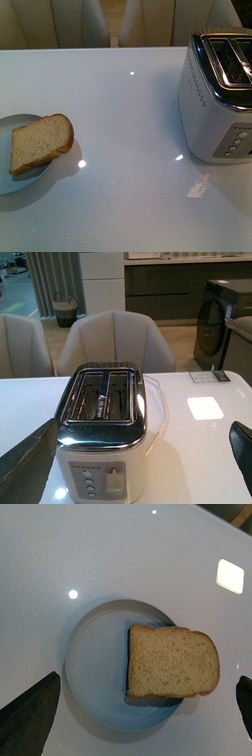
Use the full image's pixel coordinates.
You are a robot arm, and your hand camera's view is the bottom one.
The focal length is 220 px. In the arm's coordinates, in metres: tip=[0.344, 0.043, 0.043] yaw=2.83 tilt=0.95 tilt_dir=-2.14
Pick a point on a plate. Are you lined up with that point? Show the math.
Plate: pixel (93, 666)
Going straight down, the gripper lands at: (75, 707)
Offset right in the image ≈ 0.019 m
Offset up in the image ≈ 0.060 m
Image right, in the arm's axes = (cos(yaw), sin(yaw)) = (cos(2.83), sin(2.83)) = (-0.952, 0.307)
Image up, in the arm's axes = (-sin(yaw), cos(yaw)) = (-0.307, -0.952)
Move = offset right × image right + offset up × image up = 0.019 × (-0.952, 0.307) + 0.060 × (-0.307, -0.952) = (-0.037, -0.051) m
Goal = tip + move = (0.344, 0.043) + (-0.037, -0.051) = (0.307, -0.008) m
Length of the move = √((-0.037)² + (-0.051)²) = 0.063 m
Lined up (within 0.02 m)? 0.063 ≥ 0.02, so no
